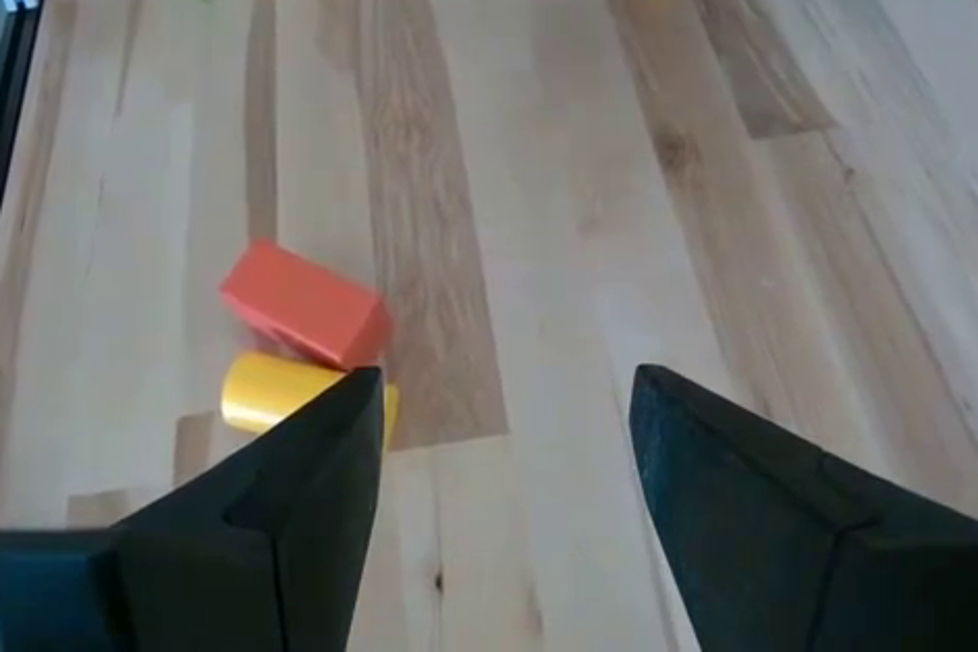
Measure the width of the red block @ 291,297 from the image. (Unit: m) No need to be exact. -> 0.03
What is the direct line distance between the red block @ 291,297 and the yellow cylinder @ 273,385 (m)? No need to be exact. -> 0.03
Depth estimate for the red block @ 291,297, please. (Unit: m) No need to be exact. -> 0.26
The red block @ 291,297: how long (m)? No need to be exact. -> 0.07
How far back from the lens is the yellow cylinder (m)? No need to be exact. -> 0.25
